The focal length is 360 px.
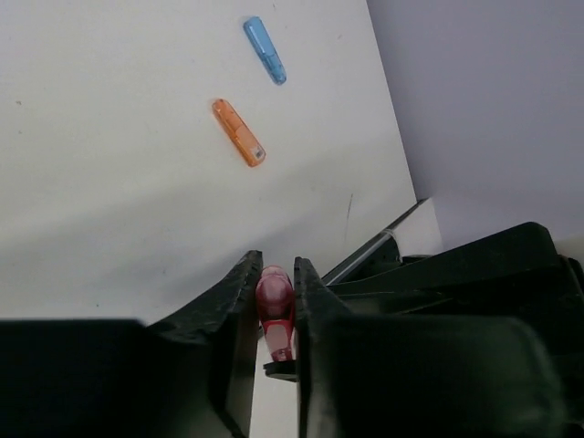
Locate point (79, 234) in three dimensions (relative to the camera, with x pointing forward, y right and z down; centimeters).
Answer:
(29.3, -17.5, 1.0)

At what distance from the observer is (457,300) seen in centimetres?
16.6

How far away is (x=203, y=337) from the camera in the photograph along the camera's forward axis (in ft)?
0.210

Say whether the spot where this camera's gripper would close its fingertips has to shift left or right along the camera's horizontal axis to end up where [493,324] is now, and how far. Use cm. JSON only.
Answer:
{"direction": "right", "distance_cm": 2.6}

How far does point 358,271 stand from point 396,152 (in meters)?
0.272

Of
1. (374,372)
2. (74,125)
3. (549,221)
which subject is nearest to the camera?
(374,372)

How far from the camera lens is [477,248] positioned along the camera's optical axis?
154 mm

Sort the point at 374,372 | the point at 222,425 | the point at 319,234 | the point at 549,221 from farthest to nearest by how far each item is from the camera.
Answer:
the point at 549,221, the point at 319,234, the point at 222,425, the point at 374,372

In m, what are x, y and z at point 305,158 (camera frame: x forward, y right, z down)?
(0.499, 0.018, -0.089)

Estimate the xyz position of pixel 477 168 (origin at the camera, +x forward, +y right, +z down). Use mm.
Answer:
(679, 354, -103)

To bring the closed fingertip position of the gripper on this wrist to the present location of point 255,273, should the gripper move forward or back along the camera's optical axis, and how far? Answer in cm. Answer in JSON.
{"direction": "back", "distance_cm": 2.9}

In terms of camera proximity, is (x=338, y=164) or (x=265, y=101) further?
(x=338, y=164)

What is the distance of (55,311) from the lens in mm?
276

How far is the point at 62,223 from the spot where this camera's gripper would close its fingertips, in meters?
0.224

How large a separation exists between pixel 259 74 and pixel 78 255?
0.983ft

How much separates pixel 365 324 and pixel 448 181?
76.0cm

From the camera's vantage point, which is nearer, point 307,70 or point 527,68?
point 307,70

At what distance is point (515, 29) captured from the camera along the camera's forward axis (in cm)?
56.7

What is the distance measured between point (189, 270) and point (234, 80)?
0.745ft

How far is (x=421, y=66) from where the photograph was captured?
2.218 ft

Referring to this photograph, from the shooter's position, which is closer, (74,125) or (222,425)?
(222,425)

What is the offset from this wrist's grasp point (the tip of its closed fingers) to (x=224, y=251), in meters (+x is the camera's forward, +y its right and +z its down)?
(0.243, -0.067, 0.015)

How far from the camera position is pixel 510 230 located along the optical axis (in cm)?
14.9

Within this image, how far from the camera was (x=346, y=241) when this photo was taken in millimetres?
552

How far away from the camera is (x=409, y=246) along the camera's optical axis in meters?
0.678

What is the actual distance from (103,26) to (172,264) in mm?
226

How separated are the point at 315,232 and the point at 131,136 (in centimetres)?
26.6
